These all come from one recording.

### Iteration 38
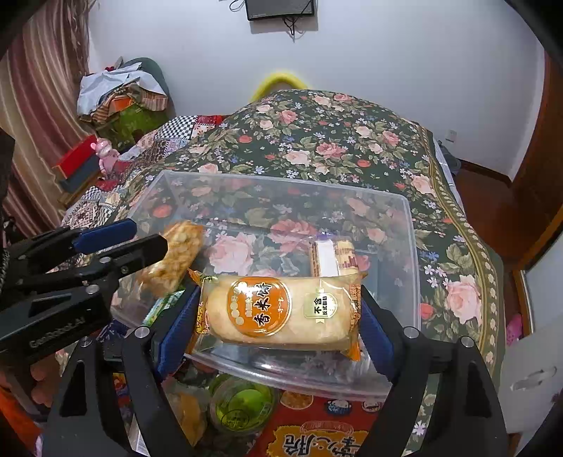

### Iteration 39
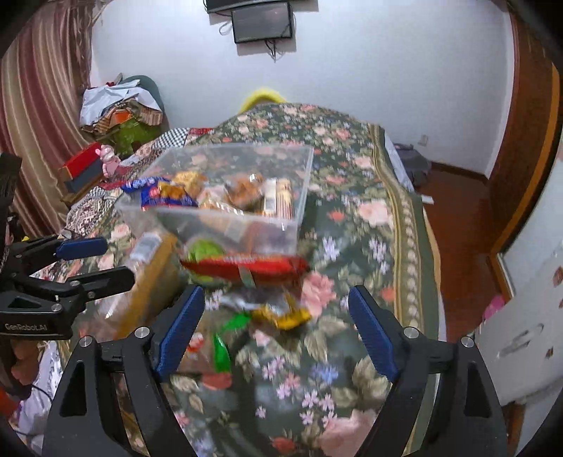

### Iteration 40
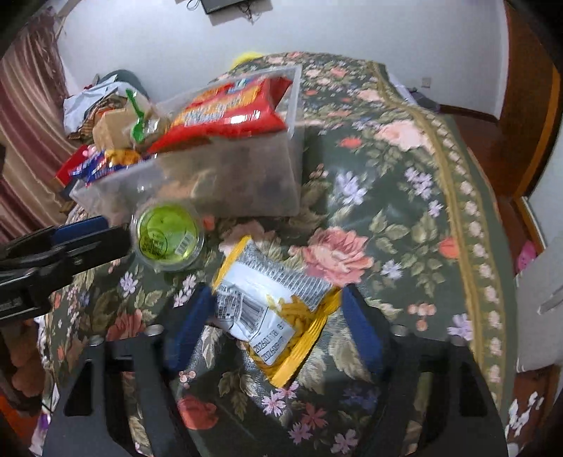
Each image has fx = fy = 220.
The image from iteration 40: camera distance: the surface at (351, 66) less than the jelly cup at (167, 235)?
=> No
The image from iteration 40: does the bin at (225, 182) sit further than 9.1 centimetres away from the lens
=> Yes
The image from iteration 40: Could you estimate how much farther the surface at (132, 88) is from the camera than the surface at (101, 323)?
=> 98 centimetres
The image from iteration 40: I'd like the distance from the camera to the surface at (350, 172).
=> 17 centimetres
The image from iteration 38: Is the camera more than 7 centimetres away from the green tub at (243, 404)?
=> Yes
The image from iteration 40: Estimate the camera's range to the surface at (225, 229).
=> 18 centimetres
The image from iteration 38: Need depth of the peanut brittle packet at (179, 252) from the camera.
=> 19 centimetres
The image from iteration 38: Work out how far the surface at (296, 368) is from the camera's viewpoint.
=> 15 centimetres
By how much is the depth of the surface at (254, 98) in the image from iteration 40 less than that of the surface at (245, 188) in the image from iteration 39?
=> 17 centimetres
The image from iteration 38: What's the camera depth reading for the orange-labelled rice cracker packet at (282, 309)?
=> 10 centimetres
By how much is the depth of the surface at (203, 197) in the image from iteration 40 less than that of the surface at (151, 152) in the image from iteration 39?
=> 87 centimetres
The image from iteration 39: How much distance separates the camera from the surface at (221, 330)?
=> 16 centimetres
